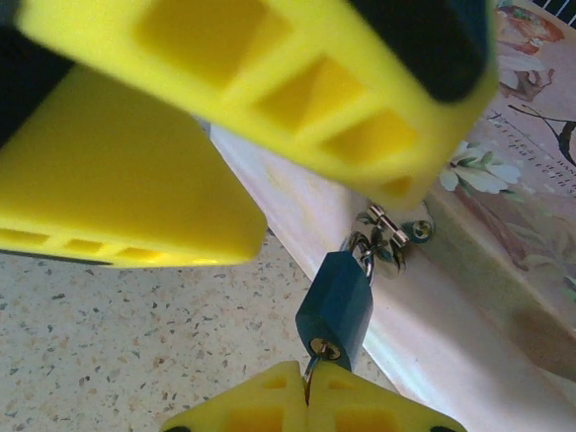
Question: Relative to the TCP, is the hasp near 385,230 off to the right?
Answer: Yep

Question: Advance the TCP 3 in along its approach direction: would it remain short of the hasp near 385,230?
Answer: Nope

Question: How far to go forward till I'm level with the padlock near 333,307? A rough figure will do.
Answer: Approx. 0.01 m.

